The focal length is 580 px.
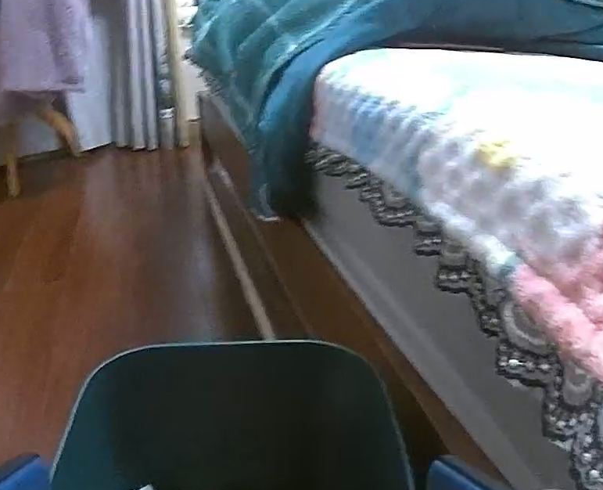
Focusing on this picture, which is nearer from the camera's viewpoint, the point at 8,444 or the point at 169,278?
the point at 8,444

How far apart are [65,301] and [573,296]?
1050mm

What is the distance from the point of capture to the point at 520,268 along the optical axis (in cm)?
16.5

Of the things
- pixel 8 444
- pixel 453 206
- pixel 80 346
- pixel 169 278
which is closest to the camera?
pixel 453 206

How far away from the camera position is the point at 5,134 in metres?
1.691

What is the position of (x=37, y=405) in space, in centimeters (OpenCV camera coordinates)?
(-38.4, 22.9, 77.5)

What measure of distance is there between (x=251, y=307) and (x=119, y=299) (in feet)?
0.828

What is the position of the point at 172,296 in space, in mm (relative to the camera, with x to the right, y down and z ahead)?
(-238, 93, 1067)

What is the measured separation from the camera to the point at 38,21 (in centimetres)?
120.9

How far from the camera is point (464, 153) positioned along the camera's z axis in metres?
0.202

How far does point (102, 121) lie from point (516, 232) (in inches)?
70.44

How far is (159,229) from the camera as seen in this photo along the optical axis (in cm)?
134.2

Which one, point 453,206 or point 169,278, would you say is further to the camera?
point 169,278

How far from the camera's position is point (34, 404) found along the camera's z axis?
77.5cm

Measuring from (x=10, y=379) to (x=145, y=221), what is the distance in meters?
0.626

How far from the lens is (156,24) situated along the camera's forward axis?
1.642m

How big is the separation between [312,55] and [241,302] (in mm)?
733

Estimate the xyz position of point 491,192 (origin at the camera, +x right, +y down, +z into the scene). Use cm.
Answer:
(6.2, -1.8, 18.5)

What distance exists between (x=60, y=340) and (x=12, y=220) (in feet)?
2.119

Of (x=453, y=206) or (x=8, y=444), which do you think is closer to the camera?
(x=453, y=206)

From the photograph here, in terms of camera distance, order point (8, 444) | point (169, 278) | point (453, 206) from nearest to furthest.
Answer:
point (453, 206) < point (8, 444) < point (169, 278)

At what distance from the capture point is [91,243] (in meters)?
1.282

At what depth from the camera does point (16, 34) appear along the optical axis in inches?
47.15
